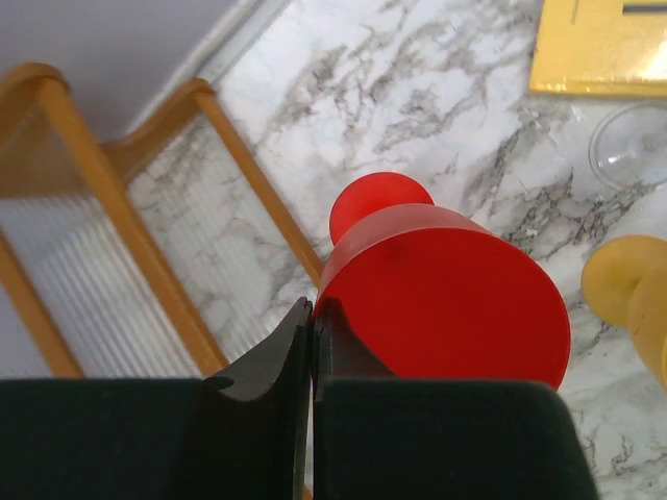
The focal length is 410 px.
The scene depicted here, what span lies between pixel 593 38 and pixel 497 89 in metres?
0.071

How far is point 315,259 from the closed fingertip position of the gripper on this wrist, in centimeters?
23.7

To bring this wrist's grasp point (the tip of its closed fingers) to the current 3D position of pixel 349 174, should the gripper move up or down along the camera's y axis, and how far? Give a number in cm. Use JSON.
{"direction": "up", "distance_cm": 9.5}

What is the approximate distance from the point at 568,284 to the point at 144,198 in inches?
17.36

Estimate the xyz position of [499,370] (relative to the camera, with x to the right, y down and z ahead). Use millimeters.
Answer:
(63, 44, 157)

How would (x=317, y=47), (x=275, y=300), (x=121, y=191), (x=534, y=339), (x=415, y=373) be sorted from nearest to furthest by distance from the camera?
(x=534, y=339) < (x=415, y=373) < (x=121, y=191) < (x=317, y=47) < (x=275, y=300)

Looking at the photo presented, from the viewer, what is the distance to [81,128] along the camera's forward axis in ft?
0.931

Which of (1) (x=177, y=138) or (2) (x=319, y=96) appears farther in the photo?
(1) (x=177, y=138)

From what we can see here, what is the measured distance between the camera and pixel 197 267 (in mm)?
452

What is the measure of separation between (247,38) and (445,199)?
0.252 meters

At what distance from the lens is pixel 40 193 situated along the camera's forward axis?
37.3 centimetres

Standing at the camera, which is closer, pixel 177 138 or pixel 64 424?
pixel 64 424

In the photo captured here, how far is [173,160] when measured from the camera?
0.446 metres

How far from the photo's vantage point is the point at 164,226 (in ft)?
1.509

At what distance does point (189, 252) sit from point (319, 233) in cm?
15.7

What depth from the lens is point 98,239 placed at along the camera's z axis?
471mm

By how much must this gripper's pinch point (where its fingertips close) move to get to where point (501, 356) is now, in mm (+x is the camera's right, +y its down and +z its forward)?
(71, 21, 7)

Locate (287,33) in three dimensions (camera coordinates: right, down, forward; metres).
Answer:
(-0.048, -0.212, 0.389)

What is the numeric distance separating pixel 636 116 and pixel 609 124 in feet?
0.058

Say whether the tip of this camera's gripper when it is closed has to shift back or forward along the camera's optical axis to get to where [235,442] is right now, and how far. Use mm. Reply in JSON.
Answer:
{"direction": "back", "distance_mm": 106}

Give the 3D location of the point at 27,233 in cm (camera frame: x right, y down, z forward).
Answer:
(-33.3, -2.3, 43.4)

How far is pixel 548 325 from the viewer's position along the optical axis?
0.462 feet

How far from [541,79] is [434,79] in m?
0.085

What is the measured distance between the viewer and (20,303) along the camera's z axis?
31.4 cm

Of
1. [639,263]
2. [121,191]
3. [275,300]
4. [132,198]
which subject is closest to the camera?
[121,191]

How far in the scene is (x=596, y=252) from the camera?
32.5 cm

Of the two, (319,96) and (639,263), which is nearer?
(639,263)
